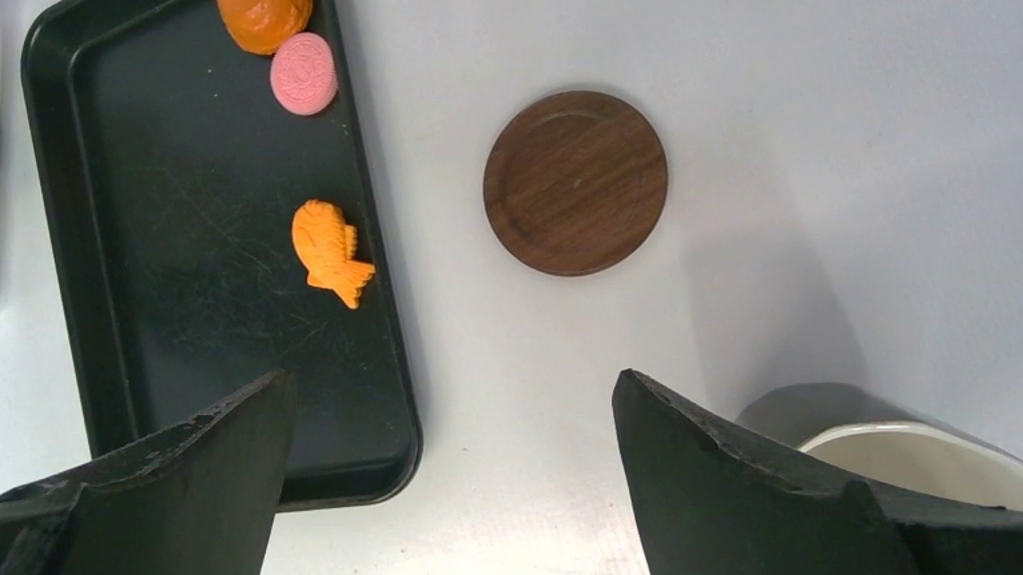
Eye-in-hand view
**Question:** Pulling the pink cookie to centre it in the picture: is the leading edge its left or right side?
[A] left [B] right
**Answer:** [B] right

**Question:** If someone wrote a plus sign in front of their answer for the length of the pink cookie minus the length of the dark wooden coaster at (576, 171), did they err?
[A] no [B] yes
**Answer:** [B] yes

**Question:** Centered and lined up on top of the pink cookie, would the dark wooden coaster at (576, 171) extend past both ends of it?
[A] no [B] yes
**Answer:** [B] yes

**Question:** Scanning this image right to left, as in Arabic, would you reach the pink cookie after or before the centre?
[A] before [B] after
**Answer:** [B] after

